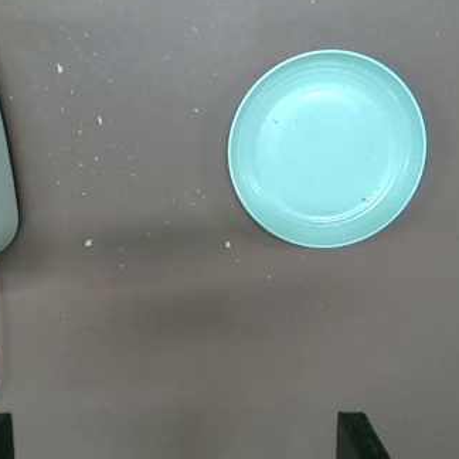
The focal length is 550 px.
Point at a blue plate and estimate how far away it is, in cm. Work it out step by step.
Location: (327, 138)
Edges: (256, 219), (397, 78)
Size in the image = √((397 − 256)² + (219 − 78)²) = 199 px
Physical size ≈ 19.7 cm
Distance from the camera = focal length × physical size ÷ size in the image = 550 × 19.7 ÷ 199 = 54.4 cm
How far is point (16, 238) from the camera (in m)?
0.598
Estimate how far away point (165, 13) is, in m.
0.546
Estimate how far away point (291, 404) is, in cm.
63.5
